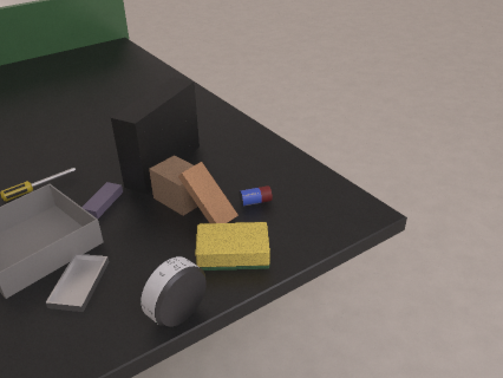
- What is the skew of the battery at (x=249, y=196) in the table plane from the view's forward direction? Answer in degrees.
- 74 deg
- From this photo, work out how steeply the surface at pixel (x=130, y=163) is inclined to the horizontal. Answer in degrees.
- 90 deg
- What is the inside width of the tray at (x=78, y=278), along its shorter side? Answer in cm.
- 4.5 centimeters
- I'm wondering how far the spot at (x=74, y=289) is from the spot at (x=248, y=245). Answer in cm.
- 24.7 centimeters
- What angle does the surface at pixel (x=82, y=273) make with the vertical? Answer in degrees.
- 90 deg
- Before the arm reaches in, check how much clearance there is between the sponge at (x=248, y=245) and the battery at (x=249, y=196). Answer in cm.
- 7.5 centimeters
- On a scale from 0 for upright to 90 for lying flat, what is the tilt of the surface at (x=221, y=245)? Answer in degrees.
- 90 deg
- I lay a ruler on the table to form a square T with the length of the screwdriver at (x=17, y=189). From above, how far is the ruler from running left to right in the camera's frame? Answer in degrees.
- 50 deg
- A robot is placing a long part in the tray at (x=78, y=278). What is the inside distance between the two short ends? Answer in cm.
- 9.1 centimeters
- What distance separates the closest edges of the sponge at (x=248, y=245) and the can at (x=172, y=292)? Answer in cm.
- 4.0 centimeters
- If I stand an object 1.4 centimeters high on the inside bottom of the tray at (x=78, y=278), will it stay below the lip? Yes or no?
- no
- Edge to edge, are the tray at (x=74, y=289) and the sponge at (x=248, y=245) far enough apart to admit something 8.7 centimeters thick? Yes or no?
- yes
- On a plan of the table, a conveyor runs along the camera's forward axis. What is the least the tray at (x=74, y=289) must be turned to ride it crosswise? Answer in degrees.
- 83 deg
